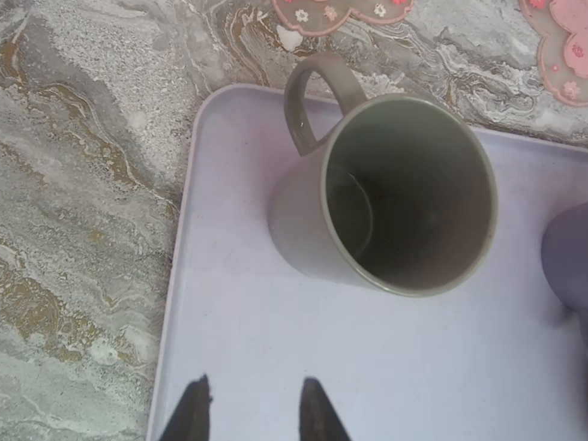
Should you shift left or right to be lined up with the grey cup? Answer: right
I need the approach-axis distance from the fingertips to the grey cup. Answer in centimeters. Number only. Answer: 16.1
